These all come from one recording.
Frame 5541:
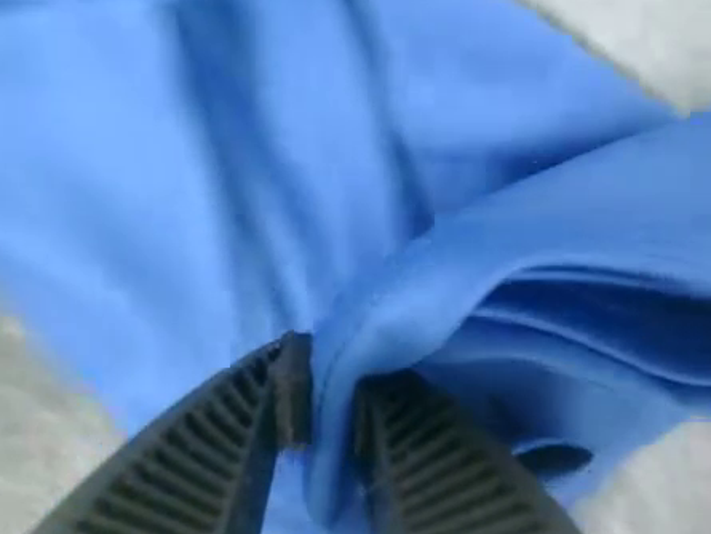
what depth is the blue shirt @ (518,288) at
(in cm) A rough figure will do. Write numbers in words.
fifteen centimetres

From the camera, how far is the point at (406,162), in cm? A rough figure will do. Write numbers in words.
sixteen centimetres

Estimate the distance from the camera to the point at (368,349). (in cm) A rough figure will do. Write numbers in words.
thirteen centimetres

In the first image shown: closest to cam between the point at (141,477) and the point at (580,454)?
the point at (141,477)

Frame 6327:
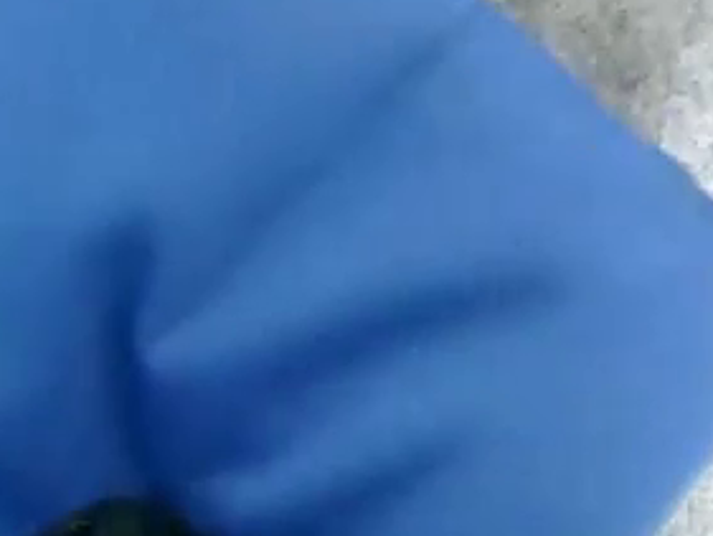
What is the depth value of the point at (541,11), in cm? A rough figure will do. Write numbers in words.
fifteen centimetres

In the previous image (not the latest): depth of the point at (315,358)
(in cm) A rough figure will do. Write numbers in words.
thirteen centimetres

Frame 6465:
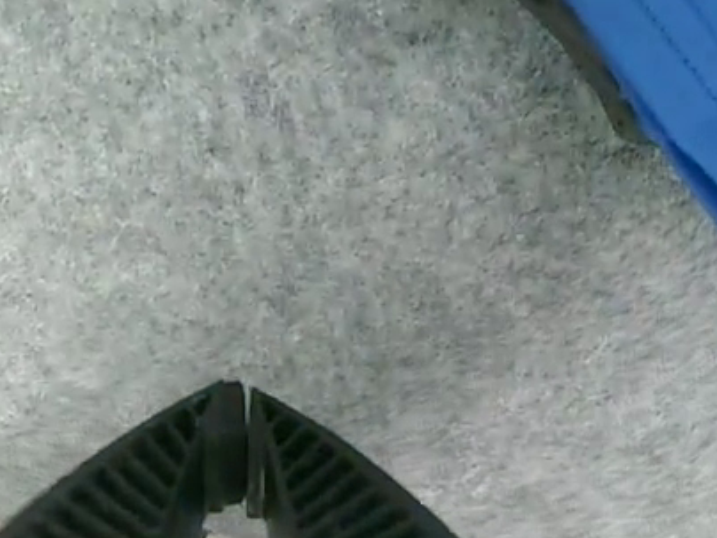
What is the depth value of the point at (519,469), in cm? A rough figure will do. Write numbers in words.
twenty-five centimetres

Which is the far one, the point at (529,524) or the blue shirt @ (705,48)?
the point at (529,524)

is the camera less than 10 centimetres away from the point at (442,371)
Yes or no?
no

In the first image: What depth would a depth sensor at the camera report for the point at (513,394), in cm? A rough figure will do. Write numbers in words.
sixteen centimetres

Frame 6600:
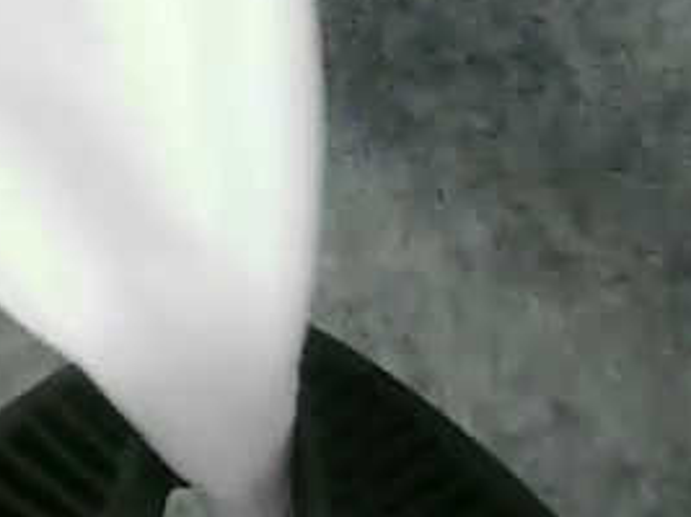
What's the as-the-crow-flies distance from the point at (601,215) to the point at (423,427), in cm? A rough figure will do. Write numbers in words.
nine centimetres

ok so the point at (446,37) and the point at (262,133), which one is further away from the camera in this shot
the point at (446,37)

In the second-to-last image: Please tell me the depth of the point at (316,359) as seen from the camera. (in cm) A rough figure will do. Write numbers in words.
twenty-three centimetres

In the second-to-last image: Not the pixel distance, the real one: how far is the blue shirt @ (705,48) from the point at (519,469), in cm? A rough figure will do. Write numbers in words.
fourteen centimetres

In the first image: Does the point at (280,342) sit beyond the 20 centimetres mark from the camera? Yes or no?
no

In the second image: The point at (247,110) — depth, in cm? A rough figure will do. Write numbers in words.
thirteen centimetres

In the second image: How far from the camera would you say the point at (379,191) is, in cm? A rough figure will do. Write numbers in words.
thirteen centimetres

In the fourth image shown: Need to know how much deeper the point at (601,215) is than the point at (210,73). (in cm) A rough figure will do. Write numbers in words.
seven centimetres

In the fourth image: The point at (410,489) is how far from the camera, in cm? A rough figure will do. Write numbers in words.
ten centimetres

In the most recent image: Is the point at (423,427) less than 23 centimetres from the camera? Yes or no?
yes

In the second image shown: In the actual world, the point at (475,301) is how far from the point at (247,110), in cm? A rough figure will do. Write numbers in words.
three centimetres

